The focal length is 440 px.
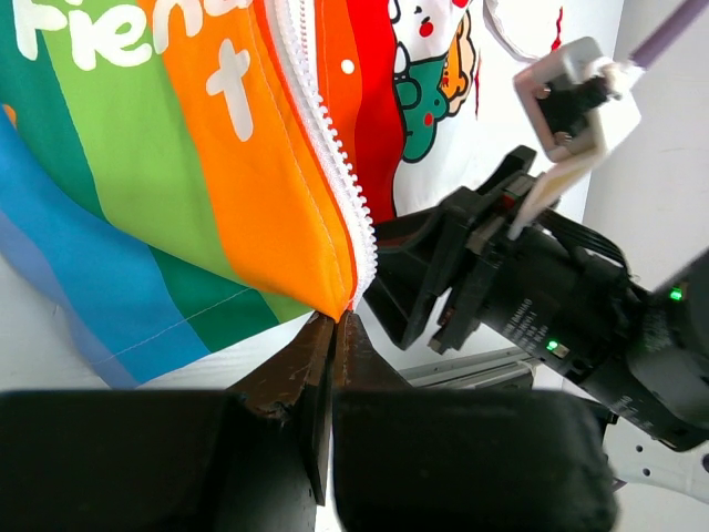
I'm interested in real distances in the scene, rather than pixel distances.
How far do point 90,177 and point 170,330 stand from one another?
0.267ft

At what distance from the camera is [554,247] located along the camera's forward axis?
0.209 metres

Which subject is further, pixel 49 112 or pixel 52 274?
pixel 52 274

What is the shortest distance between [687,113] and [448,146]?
612 mm

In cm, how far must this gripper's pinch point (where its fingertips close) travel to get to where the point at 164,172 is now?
8.1

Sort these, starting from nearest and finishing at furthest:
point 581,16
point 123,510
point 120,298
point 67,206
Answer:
point 123,510 → point 67,206 → point 120,298 → point 581,16

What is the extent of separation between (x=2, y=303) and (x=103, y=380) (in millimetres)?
54

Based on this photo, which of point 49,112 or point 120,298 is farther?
point 120,298

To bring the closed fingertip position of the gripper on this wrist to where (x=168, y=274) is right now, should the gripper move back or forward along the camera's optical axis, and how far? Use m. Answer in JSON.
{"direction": "forward", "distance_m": 0.045}

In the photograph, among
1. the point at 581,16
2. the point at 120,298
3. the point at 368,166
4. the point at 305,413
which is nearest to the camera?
the point at 305,413

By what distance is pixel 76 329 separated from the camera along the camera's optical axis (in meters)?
0.185

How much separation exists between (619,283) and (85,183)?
8.86 inches

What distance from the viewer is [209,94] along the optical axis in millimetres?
133

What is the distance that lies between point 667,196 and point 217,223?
81.9 centimetres

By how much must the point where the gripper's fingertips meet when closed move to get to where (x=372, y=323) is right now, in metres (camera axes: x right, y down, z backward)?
(0.021, 0.026, -0.200)

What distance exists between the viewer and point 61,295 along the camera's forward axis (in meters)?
0.176

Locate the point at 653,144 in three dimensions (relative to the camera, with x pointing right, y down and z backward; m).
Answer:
(0.515, -0.216, -0.743)

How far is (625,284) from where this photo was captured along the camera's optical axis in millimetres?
196

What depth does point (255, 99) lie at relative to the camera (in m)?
0.124

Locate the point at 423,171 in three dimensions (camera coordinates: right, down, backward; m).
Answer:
(0.055, -0.079, -0.349)

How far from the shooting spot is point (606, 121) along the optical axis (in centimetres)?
16.0

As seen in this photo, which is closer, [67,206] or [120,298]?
[67,206]

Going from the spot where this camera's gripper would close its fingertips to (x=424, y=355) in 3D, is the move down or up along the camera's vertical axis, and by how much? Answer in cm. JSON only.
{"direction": "down", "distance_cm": 6.6}

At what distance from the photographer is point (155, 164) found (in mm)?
154

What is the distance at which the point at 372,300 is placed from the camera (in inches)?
10.66

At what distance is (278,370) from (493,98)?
430mm

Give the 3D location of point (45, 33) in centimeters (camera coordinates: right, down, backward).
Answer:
(-9.5, -7.2, -13.2)
